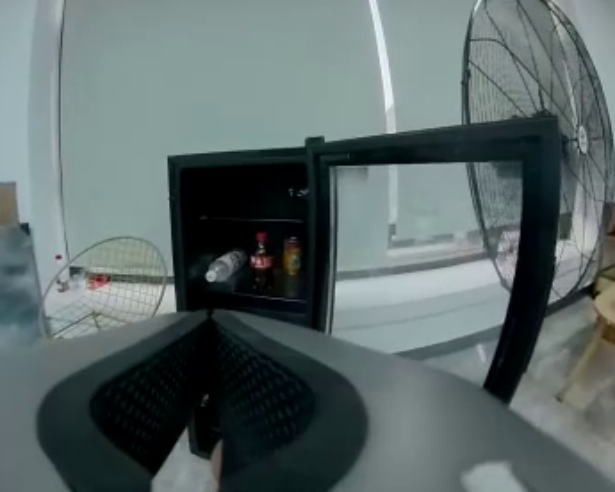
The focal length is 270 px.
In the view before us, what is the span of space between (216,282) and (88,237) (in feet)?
3.12

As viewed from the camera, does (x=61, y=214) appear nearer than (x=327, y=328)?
No

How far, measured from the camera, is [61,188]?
1.00 m

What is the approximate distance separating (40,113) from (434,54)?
2117 mm

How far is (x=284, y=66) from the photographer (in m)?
1.11

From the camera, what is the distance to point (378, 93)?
1.24 metres

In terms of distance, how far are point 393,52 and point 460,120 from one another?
519 millimetres

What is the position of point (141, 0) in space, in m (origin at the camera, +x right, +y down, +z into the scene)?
(-0.765, -1.252, 0.824)

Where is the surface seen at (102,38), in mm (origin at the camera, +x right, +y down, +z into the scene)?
(-995, -1058, 830)

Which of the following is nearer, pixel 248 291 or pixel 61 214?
pixel 248 291

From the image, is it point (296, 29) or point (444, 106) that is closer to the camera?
point (296, 29)

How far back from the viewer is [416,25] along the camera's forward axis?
3.913 feet

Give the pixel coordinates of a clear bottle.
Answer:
(221, 266)

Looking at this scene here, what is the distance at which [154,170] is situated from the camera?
1.10 m

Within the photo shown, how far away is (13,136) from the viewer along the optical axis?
2.266 ft

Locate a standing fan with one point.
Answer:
(580,139)

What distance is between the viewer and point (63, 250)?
3.497 feet

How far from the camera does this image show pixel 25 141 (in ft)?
2.37

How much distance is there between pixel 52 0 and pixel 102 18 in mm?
351

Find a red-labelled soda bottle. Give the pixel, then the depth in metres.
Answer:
(262,262), 0.730 metres
